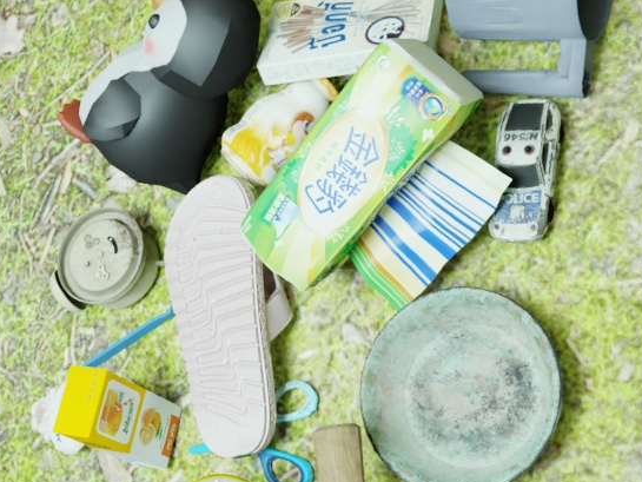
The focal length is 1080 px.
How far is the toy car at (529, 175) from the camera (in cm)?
82.4
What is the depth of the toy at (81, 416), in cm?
101.8
